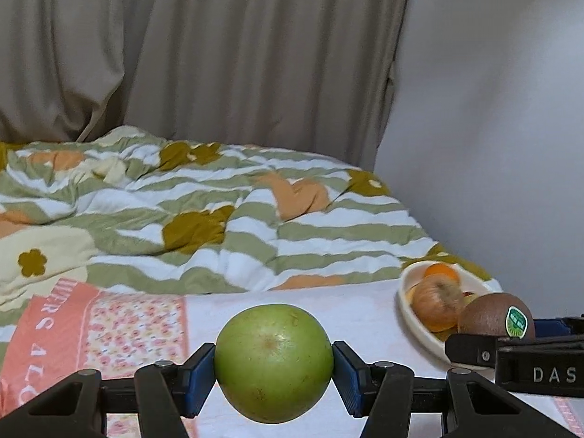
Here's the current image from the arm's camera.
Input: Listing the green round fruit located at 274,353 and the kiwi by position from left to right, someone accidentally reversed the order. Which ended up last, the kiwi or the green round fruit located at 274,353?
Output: the green round fruit
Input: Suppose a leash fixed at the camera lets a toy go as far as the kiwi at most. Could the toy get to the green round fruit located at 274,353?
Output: yes
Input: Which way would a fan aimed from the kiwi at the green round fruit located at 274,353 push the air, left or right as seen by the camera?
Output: left
